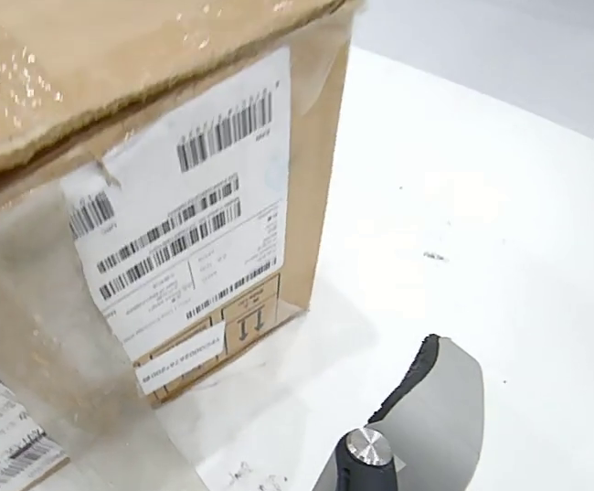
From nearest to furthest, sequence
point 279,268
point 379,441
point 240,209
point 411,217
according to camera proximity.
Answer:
point 379,441, point 240,209, point 279,268, point 411,217

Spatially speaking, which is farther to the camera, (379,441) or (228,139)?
(228,139)

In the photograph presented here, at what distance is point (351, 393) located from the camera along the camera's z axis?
0.225 m

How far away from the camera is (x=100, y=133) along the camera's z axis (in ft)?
0.343

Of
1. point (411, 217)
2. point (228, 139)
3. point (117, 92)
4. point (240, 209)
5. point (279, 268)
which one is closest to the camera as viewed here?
point (117, 92)

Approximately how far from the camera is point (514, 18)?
69.70 inches

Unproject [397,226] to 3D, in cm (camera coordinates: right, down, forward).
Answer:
(5.7, -1.1, 29.6)

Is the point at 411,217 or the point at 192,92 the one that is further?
the point at 411,217

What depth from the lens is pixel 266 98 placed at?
0.135 m

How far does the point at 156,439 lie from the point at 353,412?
99 mm

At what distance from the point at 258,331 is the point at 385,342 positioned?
0.067m

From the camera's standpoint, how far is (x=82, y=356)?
14.1 centimetres

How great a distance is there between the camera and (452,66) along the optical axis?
1.600m

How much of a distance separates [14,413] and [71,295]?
61mm

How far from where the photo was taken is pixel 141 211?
12.5 cm

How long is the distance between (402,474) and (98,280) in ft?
0.324

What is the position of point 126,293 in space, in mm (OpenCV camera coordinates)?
(-58, 15, 140)

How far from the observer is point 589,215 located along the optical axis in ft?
0.996

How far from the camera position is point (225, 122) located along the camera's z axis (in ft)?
0.422

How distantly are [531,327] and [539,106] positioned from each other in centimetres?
139.3

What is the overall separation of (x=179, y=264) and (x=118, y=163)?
1.94 inches

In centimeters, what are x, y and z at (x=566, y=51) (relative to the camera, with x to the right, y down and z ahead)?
(81.3, -59.0, 164.1)

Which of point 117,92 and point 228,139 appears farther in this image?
point 228,139
